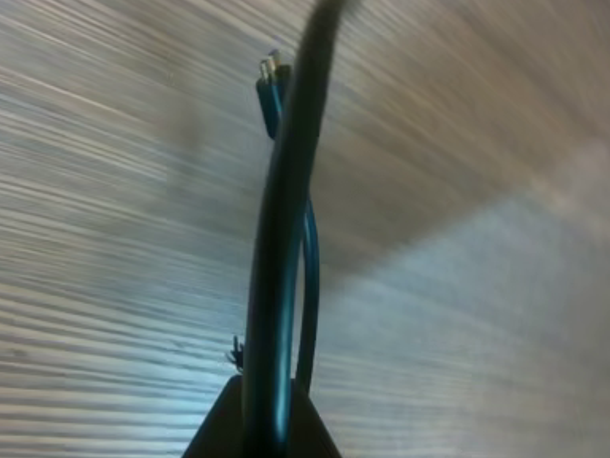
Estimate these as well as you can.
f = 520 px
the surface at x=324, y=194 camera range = 0.241m
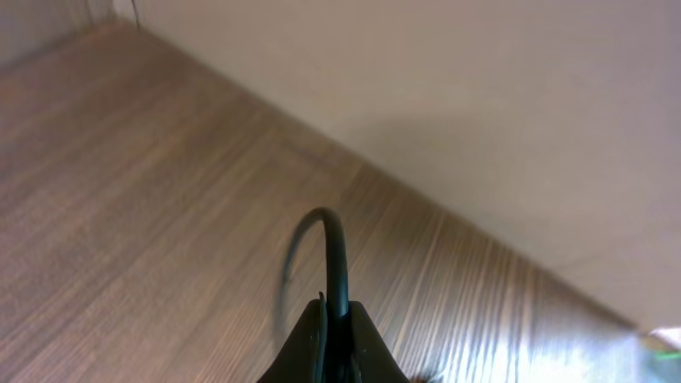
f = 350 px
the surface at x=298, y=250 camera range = 0.359m
